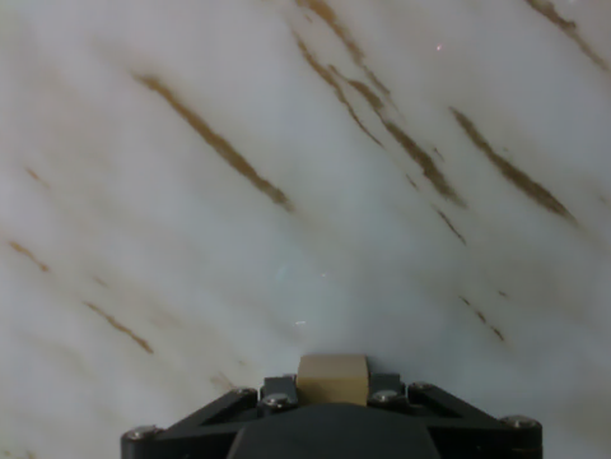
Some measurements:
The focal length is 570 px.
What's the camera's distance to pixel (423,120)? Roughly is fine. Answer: Close to 10 in.
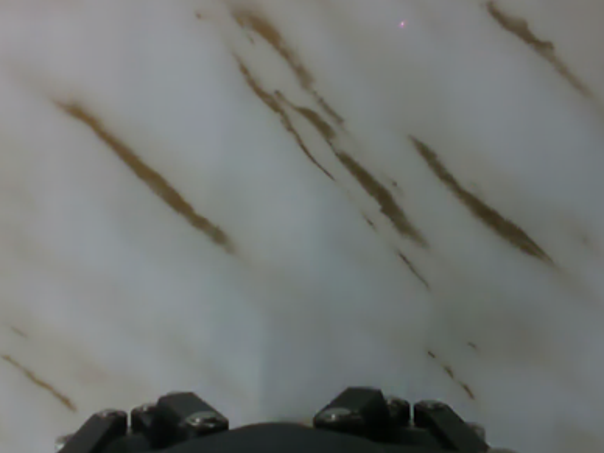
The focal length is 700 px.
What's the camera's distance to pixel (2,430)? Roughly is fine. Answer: Close to 11 in.
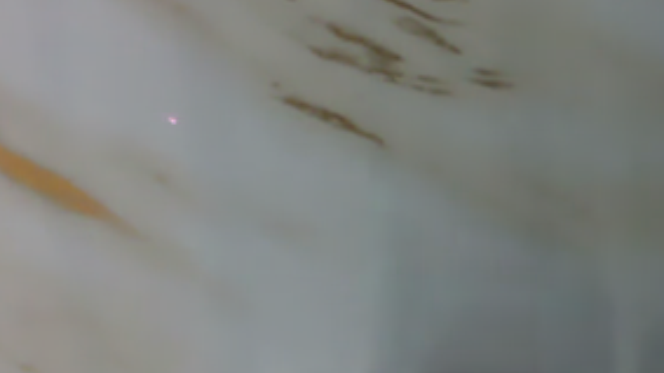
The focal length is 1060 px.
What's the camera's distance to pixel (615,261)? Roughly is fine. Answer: Close to 10 in.
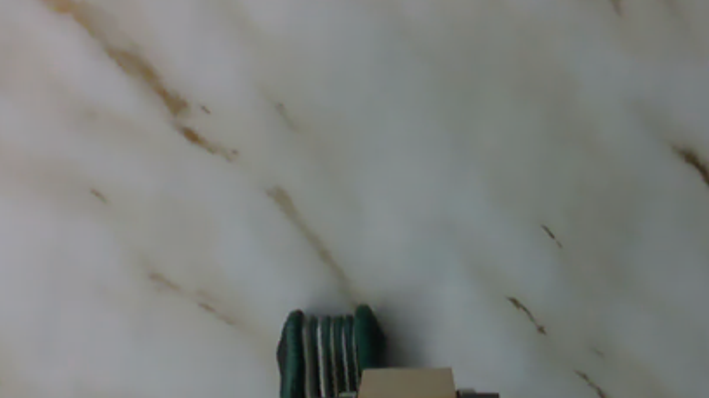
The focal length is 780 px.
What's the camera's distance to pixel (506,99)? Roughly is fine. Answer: Close to 13 in.
